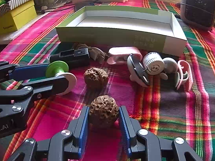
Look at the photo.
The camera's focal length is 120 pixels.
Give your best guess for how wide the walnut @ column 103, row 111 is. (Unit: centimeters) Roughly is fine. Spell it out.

Three centimetres.

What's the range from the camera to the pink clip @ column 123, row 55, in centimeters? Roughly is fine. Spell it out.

Sixteen centimetres.

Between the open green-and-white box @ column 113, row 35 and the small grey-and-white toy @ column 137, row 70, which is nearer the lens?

The small grey-and-white toy.

